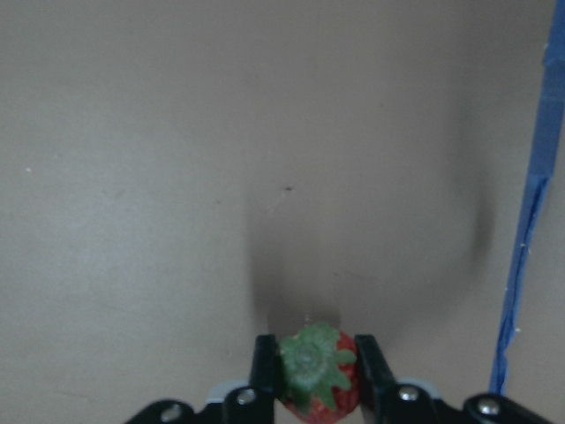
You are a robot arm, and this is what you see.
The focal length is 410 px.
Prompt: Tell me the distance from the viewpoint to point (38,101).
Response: About 0.134 m.

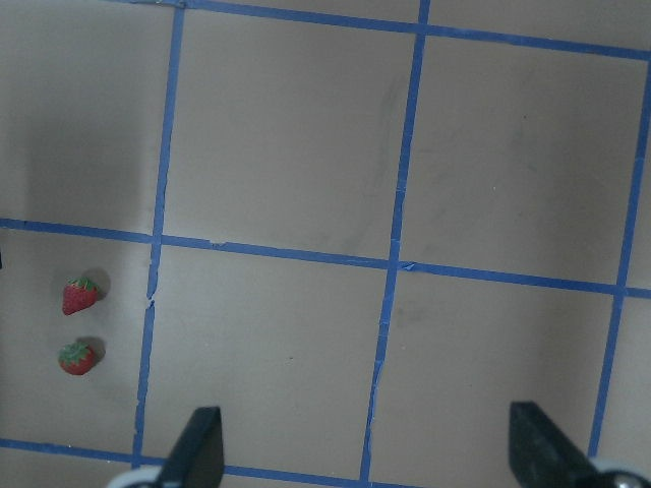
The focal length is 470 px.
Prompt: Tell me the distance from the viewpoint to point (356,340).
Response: About 0.491 m.

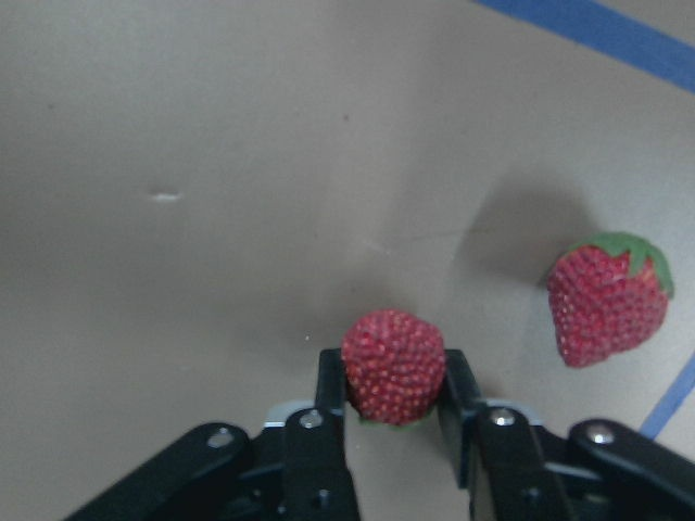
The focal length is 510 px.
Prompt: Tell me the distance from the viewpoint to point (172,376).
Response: About 0.154 m.

